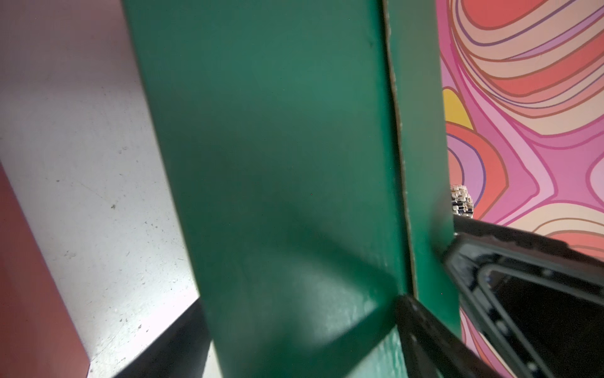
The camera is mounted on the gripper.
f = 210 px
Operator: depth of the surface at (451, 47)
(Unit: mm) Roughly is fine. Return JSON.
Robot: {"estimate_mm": 419}
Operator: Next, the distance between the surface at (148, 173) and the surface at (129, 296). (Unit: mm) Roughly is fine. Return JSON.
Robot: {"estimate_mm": 126}
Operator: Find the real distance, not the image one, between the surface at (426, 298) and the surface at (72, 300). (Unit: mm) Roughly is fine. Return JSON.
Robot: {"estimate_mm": 304}
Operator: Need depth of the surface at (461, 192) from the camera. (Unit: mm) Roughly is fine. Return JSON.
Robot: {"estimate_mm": 346}
